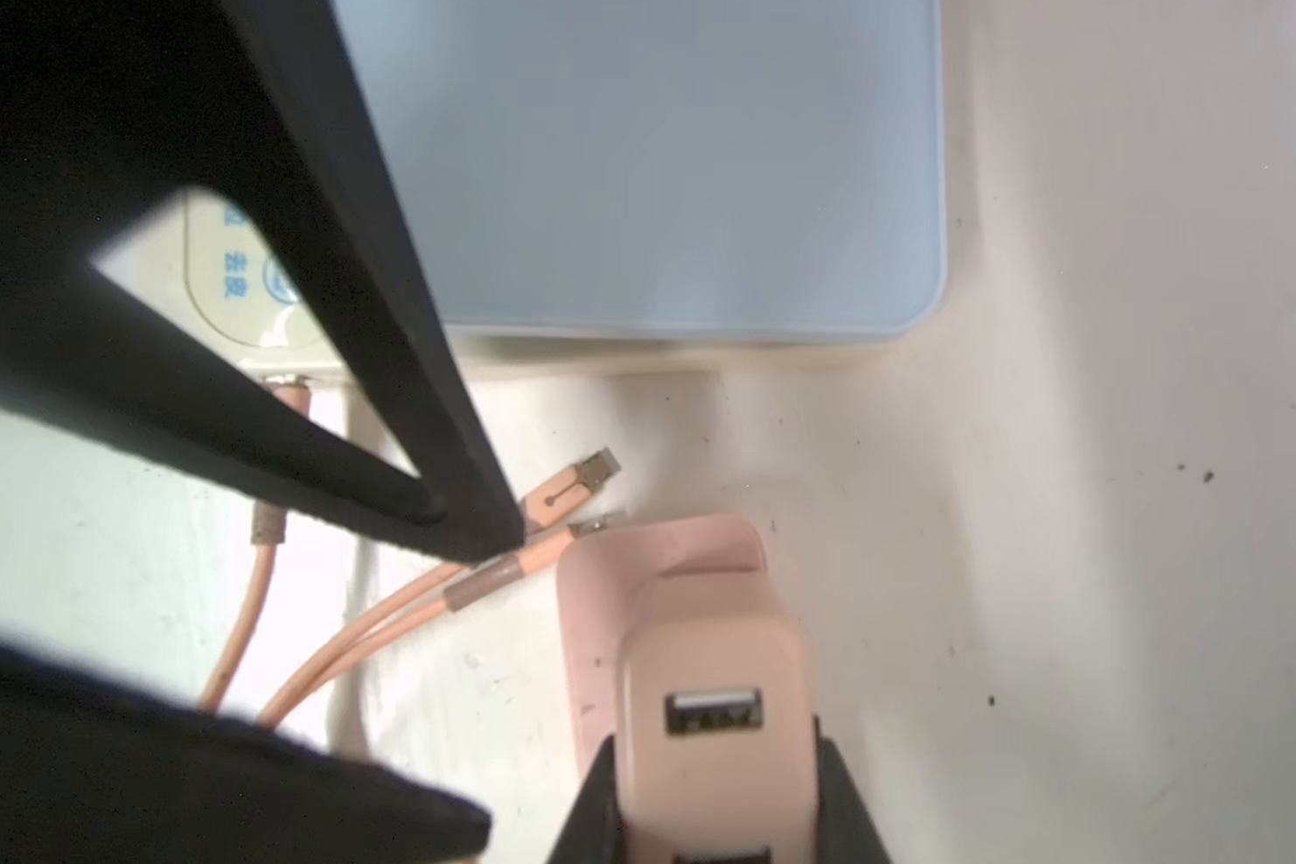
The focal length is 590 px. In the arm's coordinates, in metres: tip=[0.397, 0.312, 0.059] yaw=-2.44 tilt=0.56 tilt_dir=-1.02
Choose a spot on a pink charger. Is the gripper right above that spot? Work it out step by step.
Pink charger: at (714, 637)
Spot straight below the gripper: (722, 768)
Offset right in the image: about -0.003 m
Offset up in the image: about 0.024 m
Image right, in the arm's axes = (cos(yaw), sin(yaw)) = (cos(-2.44), sin(-2.44)) = (-0.764, -0.645)
Image up, in the arm's axes = (-sin(yaw), cos(yaw)) = (0.645, -0.764)
Move = offset right * image right + offset up * image up = -0.003 * (-0.764, -0.645) + 0.024 * (0.645, -0.764) = (0.018, -0.016) m
Target = tip + move = (0.397, 0.312) + (0.018, -0.016) = (0.415, 0.296) m
Distance to move = sqrt(0.018^2 + (-0.016)^2) = 0.024 m
Lined up (within 0.02 m)? 0.024 >= 0.02, so no
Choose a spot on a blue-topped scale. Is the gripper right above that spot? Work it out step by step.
Blue-topped scale: at (646, 119)
Spot straight below the gripper: (722, 768)
Offset right in the image: about -0.016 m
Offset up in the image: about 0.110 m
Image right, in the arm's axes = (cos(yaw), sin(yaw)) = (cos(-2.44), sin(-2.44)) = (-0.764, -0.645)
Image up, in the arm's axes = (-sin(yaw), cos(yaw)) = (0.645, -0.764)
Move = offset right * image right + offset up * image up = -0.016 * (-0.764, -0.645) + 0.110 * (0.645, -0.764) = (0.083, -0.074) m
Target = tip + move = (0.397, 0.312) + (0.083, -0.074) = (0.480, 0.238) m
Distance to move = sqrt(0.083^2 + (-0.074)^2) = 0.111 m
Lined up (within 0.02 m)? 0.111 >= 0.02, so no
